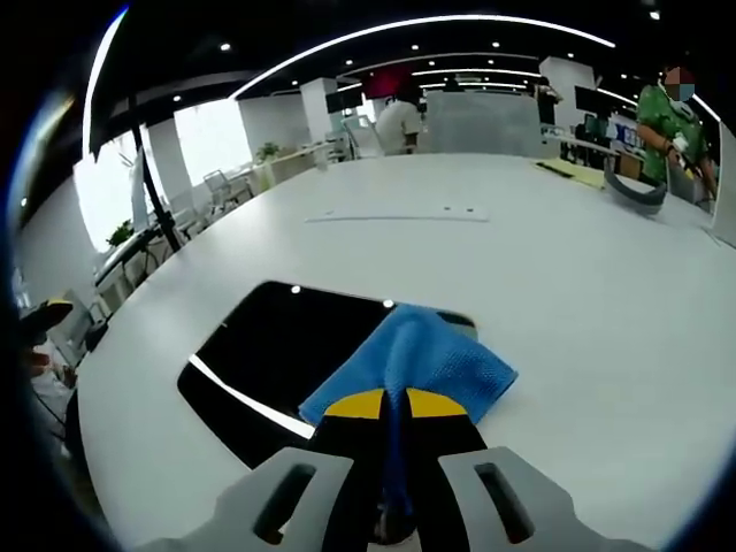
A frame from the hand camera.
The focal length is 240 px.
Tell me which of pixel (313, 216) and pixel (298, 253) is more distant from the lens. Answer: pixel (313, 216)
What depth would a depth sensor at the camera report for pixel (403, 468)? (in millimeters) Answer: 80 mm
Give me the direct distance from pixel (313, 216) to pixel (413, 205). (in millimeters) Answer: 182 mm
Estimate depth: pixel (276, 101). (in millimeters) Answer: 4230 mm
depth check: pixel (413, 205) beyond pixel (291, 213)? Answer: no
